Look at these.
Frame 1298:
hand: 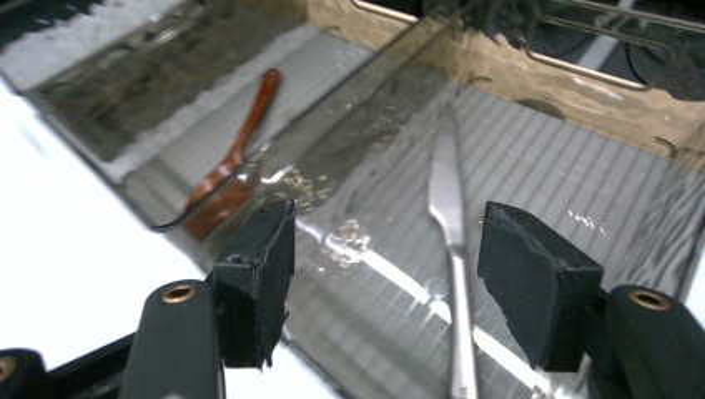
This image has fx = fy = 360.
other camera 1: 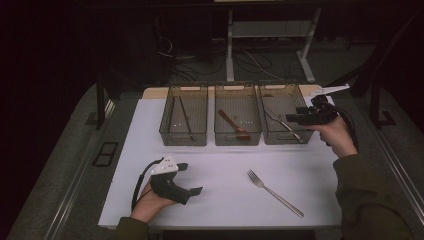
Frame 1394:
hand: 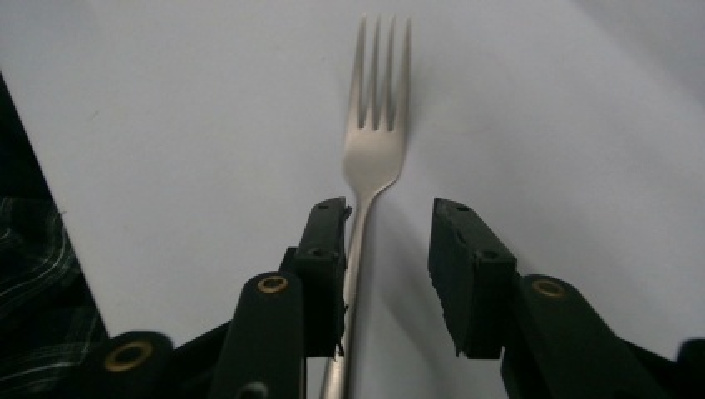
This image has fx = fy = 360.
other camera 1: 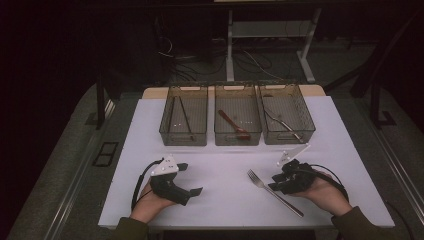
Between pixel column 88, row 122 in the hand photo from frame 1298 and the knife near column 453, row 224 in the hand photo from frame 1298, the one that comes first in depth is the knife near column 453, row 224 in the hand photo from frame 1298.
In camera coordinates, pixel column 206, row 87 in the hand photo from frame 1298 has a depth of 0.317 meters.
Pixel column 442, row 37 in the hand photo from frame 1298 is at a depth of 0.239 meters.
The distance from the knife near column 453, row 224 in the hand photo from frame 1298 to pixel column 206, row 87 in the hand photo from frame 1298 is 0.240 meters.
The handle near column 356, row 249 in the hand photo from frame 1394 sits 0.133 meters from the camera.
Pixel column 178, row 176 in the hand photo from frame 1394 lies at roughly 0.151 meters from the camera.
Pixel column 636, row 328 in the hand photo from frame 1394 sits 0.116 meters from the camera.
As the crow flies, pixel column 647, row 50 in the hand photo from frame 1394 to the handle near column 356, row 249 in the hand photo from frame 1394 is 0.137 meters.
